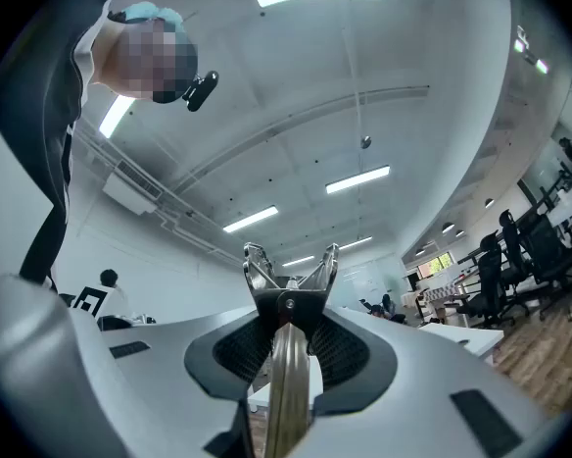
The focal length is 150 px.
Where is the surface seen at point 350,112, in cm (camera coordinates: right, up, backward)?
(105.7, 197.4, -197.0)

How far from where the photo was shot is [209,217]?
3668mm

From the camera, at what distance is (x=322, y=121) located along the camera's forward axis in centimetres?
210.5

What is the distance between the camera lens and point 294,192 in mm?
3475

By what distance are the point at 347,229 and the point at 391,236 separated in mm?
2038

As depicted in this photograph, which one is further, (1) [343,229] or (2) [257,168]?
(1) [343,229]

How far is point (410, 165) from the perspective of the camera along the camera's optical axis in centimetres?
271.6

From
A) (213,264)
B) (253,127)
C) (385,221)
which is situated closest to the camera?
(253,127)

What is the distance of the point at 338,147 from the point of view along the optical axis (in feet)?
8.41

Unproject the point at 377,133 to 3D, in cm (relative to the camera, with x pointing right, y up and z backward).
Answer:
(176.2, 186.3, -227.7)

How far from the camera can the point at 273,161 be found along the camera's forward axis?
8.760ft

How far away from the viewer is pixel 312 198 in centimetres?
372.8

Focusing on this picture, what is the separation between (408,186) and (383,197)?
0.91 metres

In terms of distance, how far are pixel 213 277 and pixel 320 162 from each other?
382.2 cm

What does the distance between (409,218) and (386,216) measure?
143.7cm

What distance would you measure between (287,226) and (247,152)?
2.66 metres

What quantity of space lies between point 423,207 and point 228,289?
5.67 meters

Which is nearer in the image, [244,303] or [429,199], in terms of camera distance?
[429,199]

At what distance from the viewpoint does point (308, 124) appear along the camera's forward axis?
2025 millimetres

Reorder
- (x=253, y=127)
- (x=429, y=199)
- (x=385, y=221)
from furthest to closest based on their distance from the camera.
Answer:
(x=385, y=221), (x=429, y=199), (x=253, y=127)

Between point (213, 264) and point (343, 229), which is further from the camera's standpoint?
point (343, 229)

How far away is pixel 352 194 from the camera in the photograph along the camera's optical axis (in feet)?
12.38

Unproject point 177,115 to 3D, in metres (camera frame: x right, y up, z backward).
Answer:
(-1.537, 1.583, -1.508)
